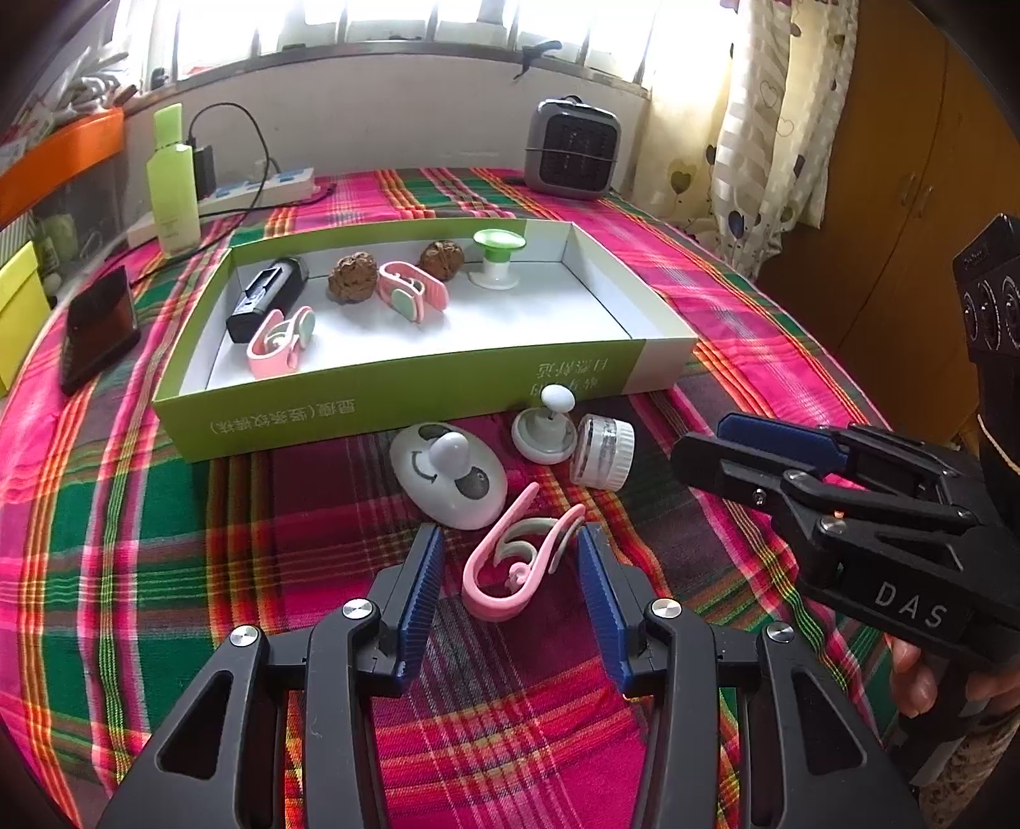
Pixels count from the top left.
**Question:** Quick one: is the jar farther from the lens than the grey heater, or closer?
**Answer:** Closer

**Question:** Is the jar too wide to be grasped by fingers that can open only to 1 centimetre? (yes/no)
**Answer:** Yes

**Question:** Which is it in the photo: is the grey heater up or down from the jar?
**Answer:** Up

